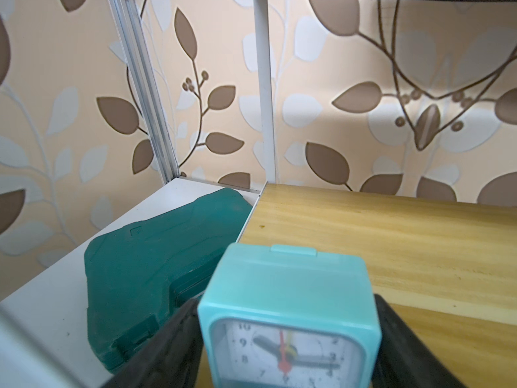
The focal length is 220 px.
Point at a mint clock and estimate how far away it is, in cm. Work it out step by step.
Position in the image: (287, 308)
Edge pixels: (198, 315), (377, 315)
Size in pixels = 377 - 198 = 179 px
Physical size ~ 5.6 cm
Distance from the camera = focal length * physical size / size in pixels = 220 * 5.6 / 179 = 6.9 cm
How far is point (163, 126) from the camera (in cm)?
57.1
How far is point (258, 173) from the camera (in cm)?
55.1
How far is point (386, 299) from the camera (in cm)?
13.7
